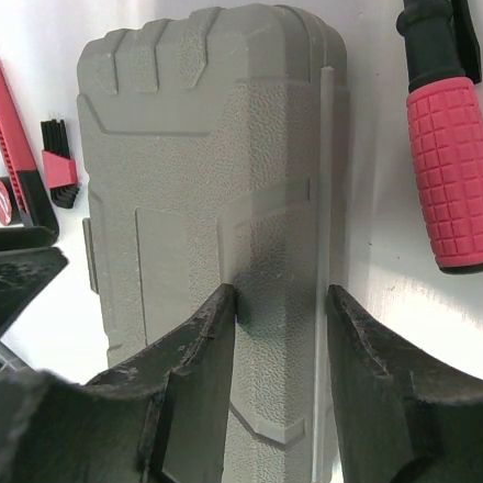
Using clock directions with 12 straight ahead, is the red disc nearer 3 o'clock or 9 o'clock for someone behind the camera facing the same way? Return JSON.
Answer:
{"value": "9 o'clock"}
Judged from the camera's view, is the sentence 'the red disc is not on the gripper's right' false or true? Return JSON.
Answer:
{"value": "true"}
